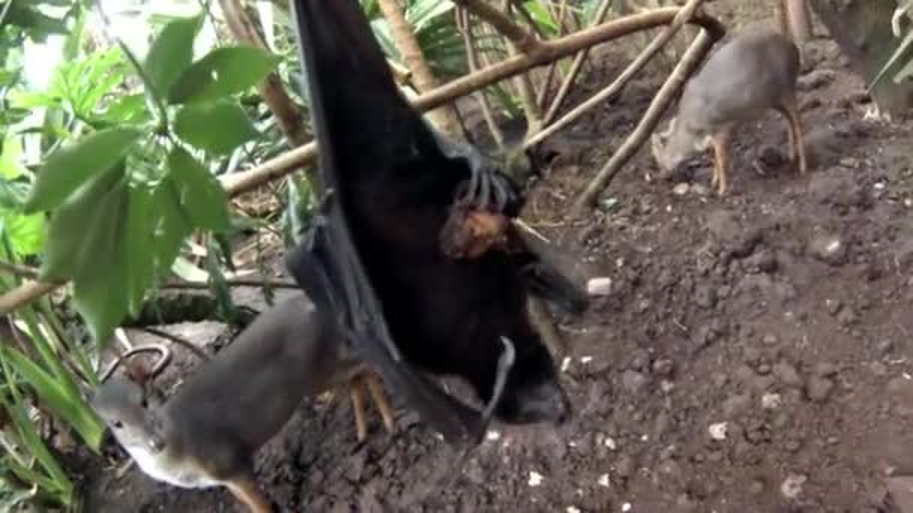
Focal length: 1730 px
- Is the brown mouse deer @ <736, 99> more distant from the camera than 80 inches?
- yes
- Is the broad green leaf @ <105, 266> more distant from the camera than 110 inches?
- no
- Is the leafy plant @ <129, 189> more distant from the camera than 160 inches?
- no
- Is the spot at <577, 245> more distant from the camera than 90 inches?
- yes
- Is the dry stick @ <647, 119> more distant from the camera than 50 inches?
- yes
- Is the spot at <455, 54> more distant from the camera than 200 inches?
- no
